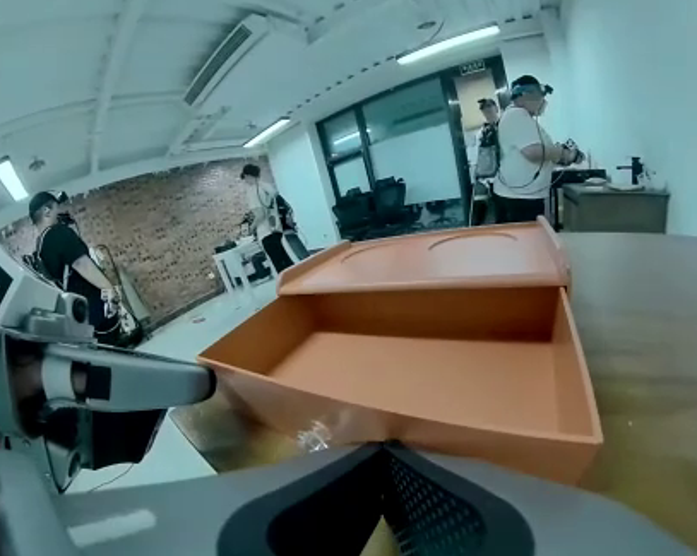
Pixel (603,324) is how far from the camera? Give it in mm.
163 millimetres from the camera.

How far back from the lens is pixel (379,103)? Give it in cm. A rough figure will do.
Roughly 407 centimetres from the viewpoint.

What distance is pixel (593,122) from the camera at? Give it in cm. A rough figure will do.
Maybe 159 centimetres.

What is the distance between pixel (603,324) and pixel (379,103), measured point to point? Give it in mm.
Estimated: 4937 millimetres.

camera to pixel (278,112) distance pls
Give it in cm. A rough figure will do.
Depth: 437 centimetres.

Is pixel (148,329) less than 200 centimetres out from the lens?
No

